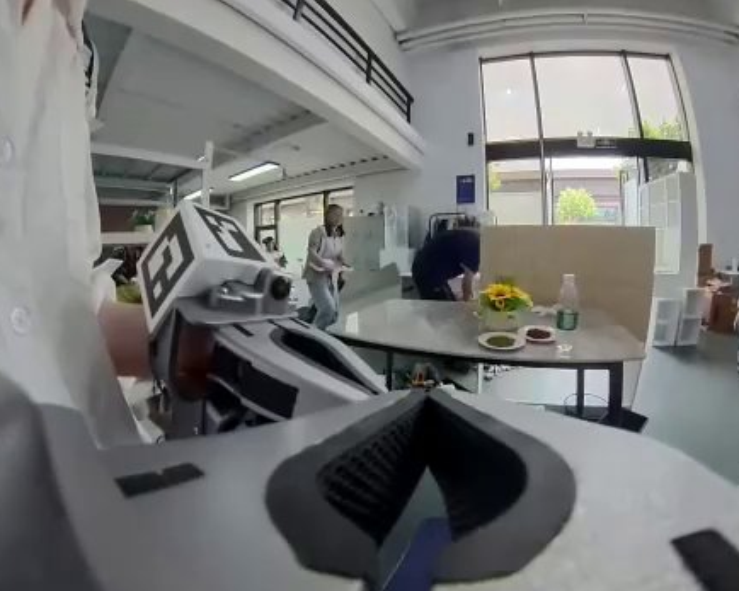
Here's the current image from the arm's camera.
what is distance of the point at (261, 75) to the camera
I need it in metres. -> About 1.539 m from the camera.
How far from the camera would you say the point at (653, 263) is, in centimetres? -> Somewhere near 84.3 cm.
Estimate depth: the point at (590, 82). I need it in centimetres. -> I'd say 228.5 cm.
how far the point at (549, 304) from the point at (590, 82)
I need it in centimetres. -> Somewhere around 435.6 cm.
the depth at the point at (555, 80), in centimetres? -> It's about 257.5 cm away.
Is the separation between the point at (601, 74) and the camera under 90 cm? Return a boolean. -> False
